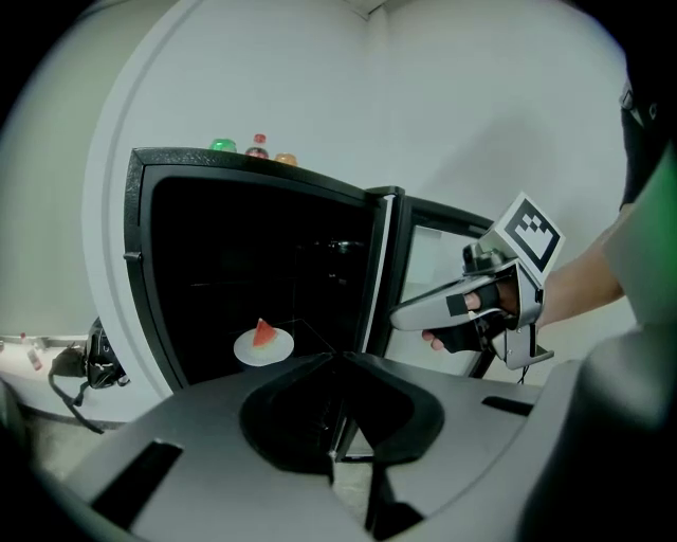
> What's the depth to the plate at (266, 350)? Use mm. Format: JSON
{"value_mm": 408}
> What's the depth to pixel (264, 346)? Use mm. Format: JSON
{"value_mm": 420}
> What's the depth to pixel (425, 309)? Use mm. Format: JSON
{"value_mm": 153}
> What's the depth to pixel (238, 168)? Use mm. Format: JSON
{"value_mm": 150}
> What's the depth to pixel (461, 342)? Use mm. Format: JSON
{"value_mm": 161}
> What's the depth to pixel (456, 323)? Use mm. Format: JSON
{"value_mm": 137}
